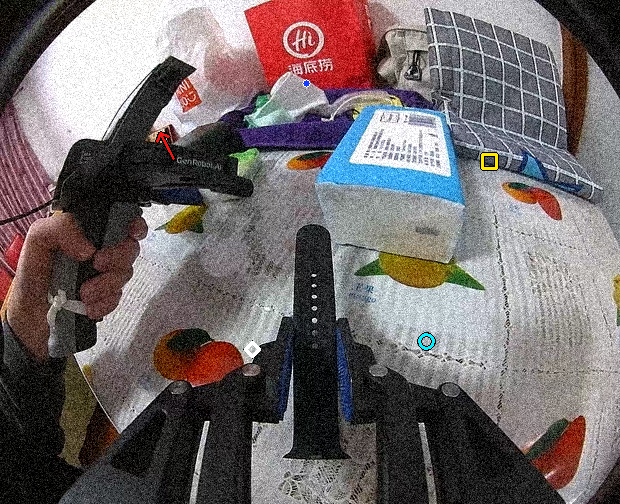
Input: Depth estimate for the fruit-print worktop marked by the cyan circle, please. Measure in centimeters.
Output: approx. 11.8 centimeters
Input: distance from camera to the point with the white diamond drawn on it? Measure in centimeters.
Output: approx. 13.6 centimeters
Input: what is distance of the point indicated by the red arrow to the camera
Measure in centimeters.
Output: approx. 71.2 centimeters
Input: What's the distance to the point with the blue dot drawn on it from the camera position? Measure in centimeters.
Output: approx. 29.9 centimeters
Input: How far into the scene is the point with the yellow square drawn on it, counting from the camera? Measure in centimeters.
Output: approx. 19.9 centimeters
